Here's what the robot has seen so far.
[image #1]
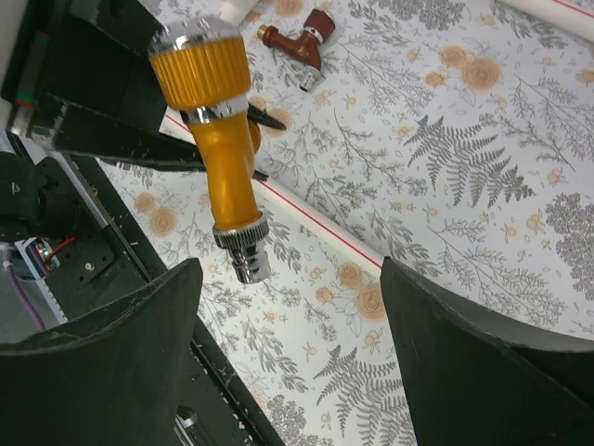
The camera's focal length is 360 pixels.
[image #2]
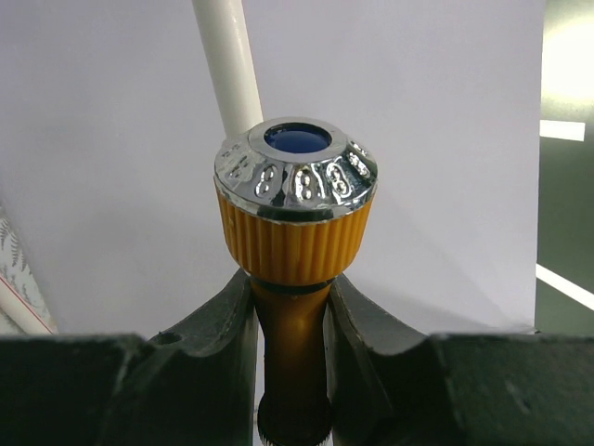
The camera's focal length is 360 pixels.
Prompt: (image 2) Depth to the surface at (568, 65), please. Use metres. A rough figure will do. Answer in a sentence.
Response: Looking through the camera, the surface at (568, 65) is about 1.76 meters away.

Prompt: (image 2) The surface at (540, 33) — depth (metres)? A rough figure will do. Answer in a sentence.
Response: Looking through the camera, the surface at (540, 33) is about 0.62 meters away.

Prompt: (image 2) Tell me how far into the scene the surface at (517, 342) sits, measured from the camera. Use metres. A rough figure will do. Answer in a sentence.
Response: The distance between the lens and the surface at (517, 342) is 0.03 meters.

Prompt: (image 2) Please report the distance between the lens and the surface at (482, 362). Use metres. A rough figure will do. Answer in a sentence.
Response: The z-distance from the camera to the surface at (482, 362) is 0.03 meters.

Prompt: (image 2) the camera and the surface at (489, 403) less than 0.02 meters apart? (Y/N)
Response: N.

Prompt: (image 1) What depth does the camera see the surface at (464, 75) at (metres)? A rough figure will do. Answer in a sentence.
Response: From the lens, the surface at (464, 75) is about 0.45 meters away.

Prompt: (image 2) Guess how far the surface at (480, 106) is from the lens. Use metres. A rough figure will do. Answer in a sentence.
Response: The distance from the camera to the surface at (480, 106) is 0.64 meters.

